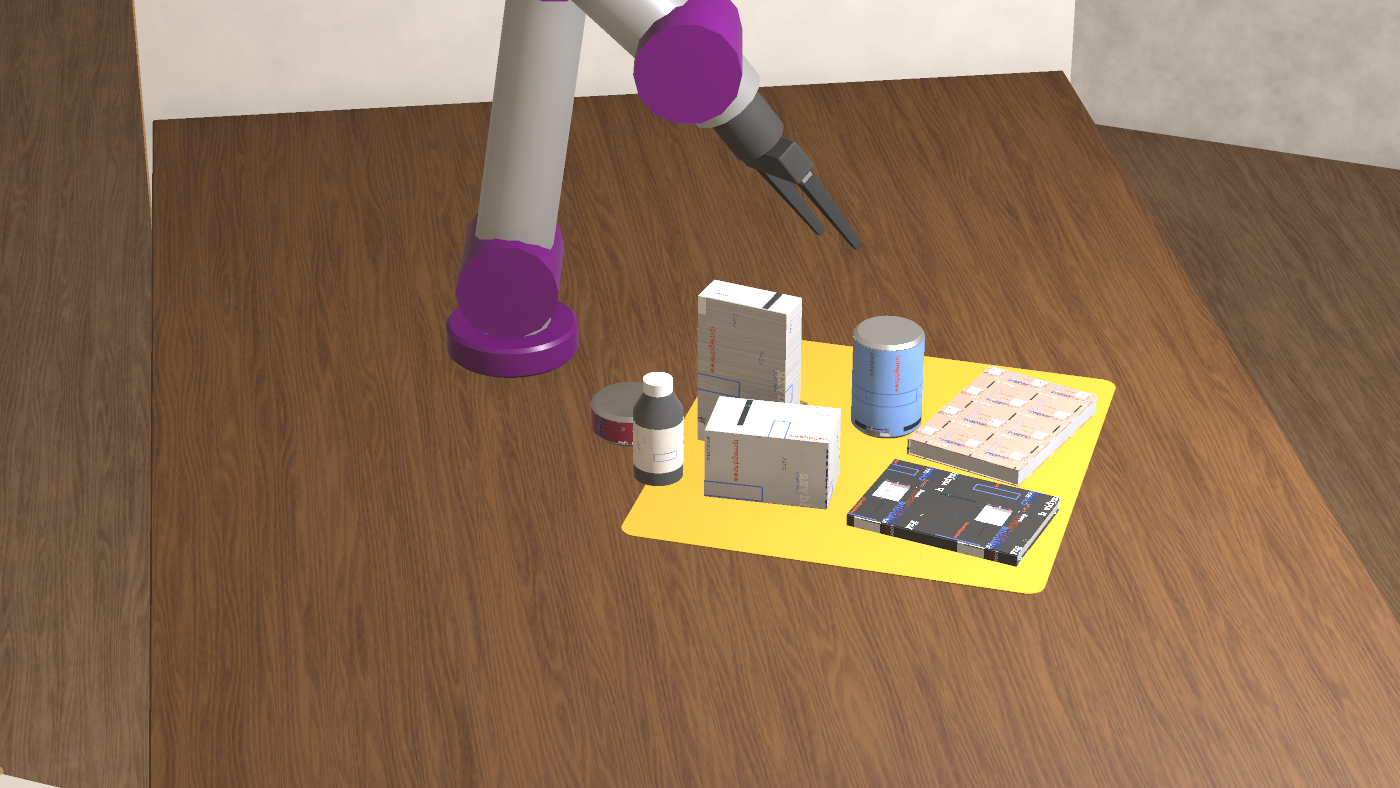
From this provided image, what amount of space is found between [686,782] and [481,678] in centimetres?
25.1

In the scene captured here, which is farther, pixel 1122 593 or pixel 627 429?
pixel 627 429

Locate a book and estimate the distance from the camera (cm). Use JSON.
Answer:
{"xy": [1003, 425], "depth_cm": 343.1}

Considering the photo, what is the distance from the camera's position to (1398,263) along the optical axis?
5446mm

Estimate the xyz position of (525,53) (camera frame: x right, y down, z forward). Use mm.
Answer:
(-180, -351, 3414)

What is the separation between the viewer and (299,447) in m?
3.428

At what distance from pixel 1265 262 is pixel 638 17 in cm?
232.7

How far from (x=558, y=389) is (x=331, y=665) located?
0.570m

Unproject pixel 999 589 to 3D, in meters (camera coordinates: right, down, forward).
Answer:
(0.288, 0.188, 3.185)

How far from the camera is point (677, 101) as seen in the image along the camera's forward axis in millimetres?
3353

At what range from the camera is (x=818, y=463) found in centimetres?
329.3

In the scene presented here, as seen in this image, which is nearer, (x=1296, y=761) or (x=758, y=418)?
(x=1296, y=761)

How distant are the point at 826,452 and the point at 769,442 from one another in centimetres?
5.8

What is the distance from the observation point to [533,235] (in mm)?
3516

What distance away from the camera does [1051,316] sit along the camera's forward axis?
12.116ft

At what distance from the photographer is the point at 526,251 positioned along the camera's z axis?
137.83 inches

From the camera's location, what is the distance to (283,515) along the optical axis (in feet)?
10.850
